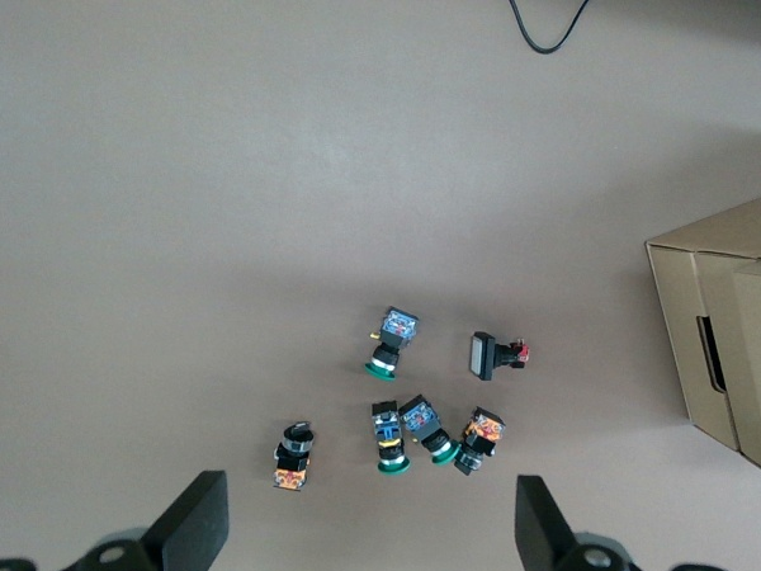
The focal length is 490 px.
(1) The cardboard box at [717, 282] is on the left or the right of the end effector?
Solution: right
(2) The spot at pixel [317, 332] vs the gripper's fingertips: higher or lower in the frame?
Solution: higher
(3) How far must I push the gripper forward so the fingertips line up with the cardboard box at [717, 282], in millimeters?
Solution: 305mm
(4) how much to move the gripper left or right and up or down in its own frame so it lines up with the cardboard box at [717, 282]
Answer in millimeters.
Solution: right 308mm, then up 48mm
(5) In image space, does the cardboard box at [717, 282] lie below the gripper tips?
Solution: no
